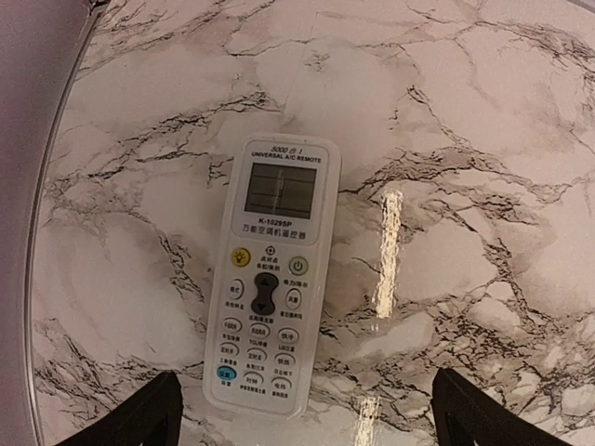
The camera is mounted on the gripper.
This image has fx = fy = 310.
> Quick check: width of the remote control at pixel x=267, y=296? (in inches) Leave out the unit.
1.9
